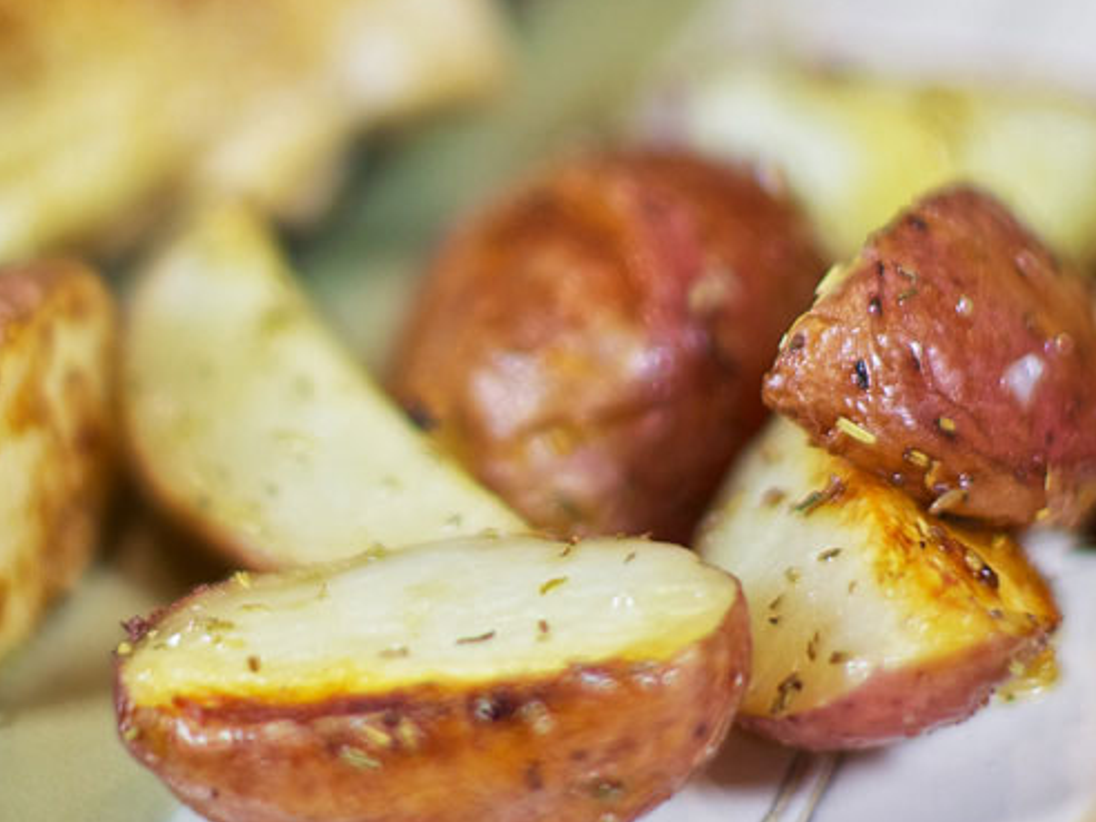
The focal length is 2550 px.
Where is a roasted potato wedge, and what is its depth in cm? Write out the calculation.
Location: (442, 700)
Edge pixels: (121, 731), (745, 669)
Apparent size = sqrt((745 - 121)^2 + (731 - 669)^2) = 627 px
Physical size: about 5.3 cm
Depth = focal length * physical size / apparent size = 2550 * 5.3 / 627 = 21.6 cm
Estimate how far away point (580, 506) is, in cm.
26.0
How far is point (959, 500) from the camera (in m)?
0.234
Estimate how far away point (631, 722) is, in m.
0.212
